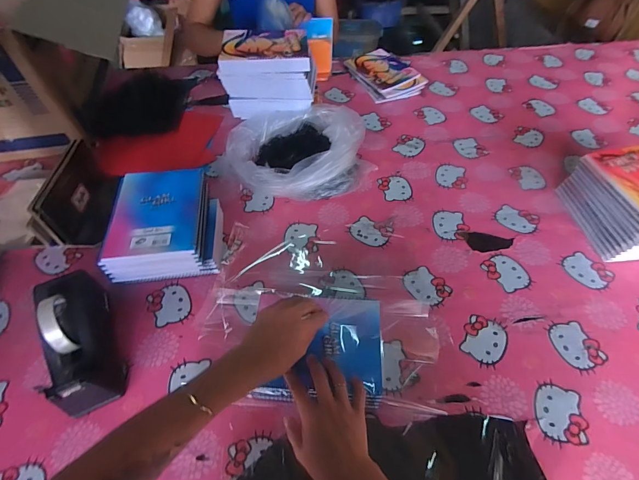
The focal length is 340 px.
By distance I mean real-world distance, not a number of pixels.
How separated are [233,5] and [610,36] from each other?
6.536 feet

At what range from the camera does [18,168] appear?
874mm

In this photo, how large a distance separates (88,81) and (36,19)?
178 millimetres

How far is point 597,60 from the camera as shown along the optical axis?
118.2 centimetres

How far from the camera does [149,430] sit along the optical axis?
1.153 ft

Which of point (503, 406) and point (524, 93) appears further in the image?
point (524, 93)

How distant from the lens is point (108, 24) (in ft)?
3.820

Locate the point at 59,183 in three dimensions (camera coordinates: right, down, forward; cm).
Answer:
(-51.6, -11.3, 68.1)

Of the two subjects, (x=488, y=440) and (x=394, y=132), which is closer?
(x=488, y=440)

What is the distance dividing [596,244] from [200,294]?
0.794 meters

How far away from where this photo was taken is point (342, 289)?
2.124ft

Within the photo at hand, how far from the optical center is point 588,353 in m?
0.579

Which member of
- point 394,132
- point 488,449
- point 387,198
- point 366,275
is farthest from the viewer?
point 394,132

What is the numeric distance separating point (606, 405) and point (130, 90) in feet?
4.229

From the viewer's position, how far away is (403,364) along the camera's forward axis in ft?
1.850

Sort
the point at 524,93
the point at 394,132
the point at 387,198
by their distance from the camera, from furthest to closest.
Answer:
the point at 524,93, the point at 394,132, the point at 387,198

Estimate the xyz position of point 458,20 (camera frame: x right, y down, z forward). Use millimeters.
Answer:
(928, -1460, 2290)

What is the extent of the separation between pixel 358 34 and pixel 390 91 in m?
1.459

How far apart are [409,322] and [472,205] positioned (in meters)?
0.333

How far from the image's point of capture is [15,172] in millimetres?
851

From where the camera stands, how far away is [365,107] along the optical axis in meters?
1.005

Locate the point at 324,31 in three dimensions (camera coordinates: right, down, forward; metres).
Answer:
(0.016, -0.624, 1.027)

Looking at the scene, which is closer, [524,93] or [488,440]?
[488,440]
